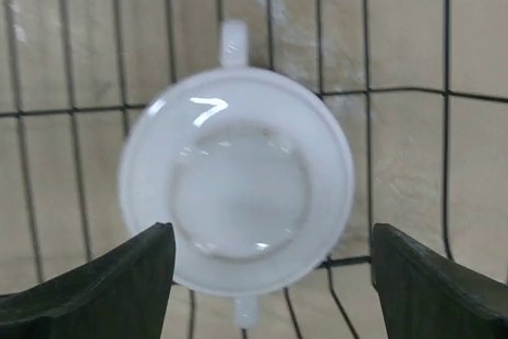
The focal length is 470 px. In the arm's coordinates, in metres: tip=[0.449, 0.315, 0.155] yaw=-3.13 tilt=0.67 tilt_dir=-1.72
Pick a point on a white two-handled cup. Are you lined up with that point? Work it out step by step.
White two-handled cup: pixel (238, 172)
Where the gripper would land if lowered straight down: (254, 184)
Error right in the picture ≈ -0.007 m
Error up in the picture ≈ 0.005 m
Picture right, in the arm's axes = (cos(yaw), sin(yaw)) = (cos(-3.13), sin(-3.13)) = (-1.000, -0.012)
Picture up, in the arm's axes = (-sin(yaw), cos(yaw)) = (0.012, -1.000)
Move = error right × picture right + error up × picture up = -0.007 × (-1.000, -0.012) + 0.005 × (0.012, -1.000) = (0.007, -0.005) m
Goal = tip + move = (0.449, 0.315) + (0.007, -0.005) = (0.456, 0.310) m
Length of the move = √(0.007² + (-0.005)²) = 0.009 m
Lined up (within 0.02 m)? 0.009 < 0.02, so yes
